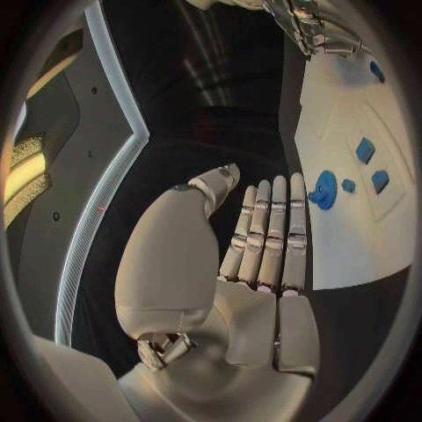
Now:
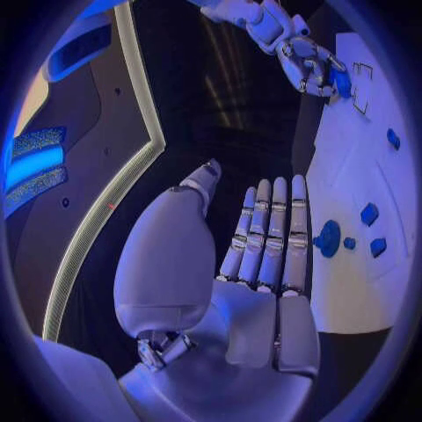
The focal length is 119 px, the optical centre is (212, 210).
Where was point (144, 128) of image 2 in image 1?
[125, 122]
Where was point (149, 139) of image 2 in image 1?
[131, 132]
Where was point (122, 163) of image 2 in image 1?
[108, 162]
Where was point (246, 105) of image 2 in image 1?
[228, 81]
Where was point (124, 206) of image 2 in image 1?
[115, 205]
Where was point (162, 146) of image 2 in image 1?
[146, 137]
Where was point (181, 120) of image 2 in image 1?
[163, 106]
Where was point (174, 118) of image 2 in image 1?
[155, 106]
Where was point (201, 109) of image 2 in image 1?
[182, 92]
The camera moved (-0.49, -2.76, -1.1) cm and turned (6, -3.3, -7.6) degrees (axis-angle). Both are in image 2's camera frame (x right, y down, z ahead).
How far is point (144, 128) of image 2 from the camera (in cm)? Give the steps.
In image 1: (125, 122)
Lens distortion: too large to triangulate
Depth: about 122.3 cm
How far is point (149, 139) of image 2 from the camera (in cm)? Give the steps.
In image 1: (131, 132)
Lens distortion: too large to triangulate
Depth: about 128.6 cm
